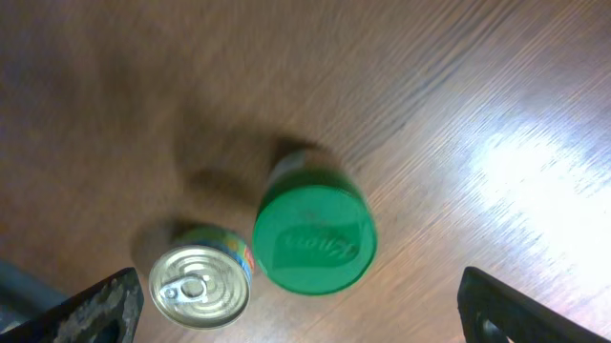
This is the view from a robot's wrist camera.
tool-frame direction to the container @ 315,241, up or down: down
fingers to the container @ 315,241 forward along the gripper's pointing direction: 6 centimetres
